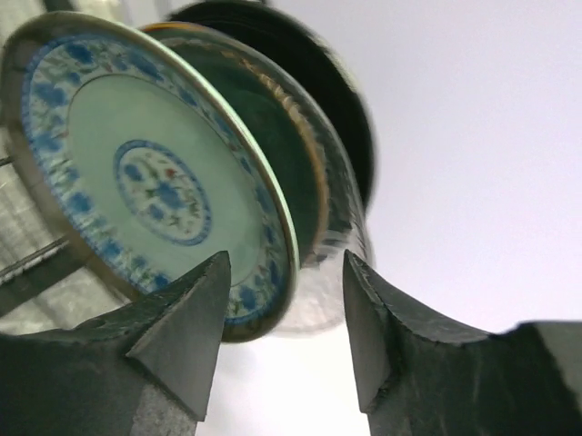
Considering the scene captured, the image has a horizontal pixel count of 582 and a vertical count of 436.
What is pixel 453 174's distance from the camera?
0.277 meters

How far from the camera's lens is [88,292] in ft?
1.354

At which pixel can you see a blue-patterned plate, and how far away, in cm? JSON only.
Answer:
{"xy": [155, 173], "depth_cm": 16.0}

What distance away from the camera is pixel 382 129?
29.2cm

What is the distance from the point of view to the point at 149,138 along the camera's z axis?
0.149 meters

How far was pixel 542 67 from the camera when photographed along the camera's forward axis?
21.6 centimetres

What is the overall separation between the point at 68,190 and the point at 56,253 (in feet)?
0.689

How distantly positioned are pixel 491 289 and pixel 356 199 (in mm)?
212

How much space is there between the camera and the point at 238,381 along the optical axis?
0.368 m

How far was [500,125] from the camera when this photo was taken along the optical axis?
24.3 cm

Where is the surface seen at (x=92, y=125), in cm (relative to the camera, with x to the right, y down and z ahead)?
(-9.1, -4.0, 15.6)

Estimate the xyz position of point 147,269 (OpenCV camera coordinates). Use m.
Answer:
(-0.083, 0.029, 0.196)

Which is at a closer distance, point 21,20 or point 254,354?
point 21,20

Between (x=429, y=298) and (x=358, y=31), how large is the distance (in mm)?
246

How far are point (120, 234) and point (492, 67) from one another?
0.250 metres

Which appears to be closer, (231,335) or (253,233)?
(253,233)

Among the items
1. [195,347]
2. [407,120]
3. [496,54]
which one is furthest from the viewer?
[407,120]

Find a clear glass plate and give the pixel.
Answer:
(341, 245)

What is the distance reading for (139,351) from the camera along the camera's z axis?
0.214 feet
